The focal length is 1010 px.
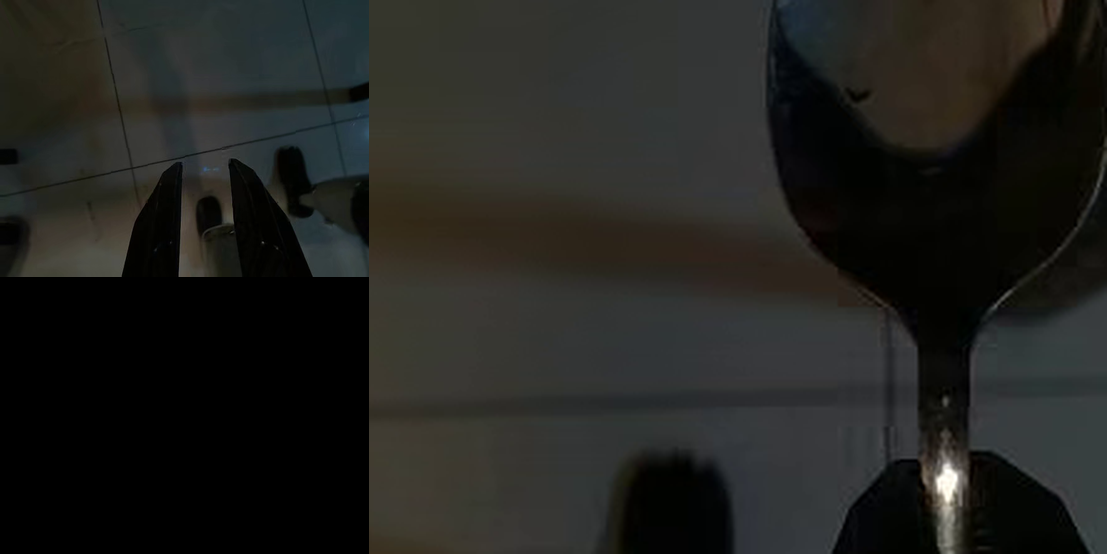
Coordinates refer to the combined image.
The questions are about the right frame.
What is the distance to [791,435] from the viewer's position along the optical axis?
2.124 feet

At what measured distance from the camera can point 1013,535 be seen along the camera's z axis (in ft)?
0.28

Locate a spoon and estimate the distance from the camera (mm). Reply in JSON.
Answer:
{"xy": [941, 63], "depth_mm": 108}

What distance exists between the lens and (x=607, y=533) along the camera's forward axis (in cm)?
64.6

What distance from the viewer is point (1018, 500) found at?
9.2 centimetres

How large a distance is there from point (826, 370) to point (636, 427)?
0.13 m

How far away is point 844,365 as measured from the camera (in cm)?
65.3

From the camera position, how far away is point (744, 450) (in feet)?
2.13

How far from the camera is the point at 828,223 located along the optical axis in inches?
4.46

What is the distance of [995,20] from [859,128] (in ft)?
0.06

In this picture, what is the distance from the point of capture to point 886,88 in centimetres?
10.9

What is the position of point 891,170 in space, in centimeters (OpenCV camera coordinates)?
(1.7, -1.1, 10.9)

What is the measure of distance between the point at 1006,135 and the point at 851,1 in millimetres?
22

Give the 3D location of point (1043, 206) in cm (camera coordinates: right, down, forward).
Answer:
(3.2, -0.7, 10.6)
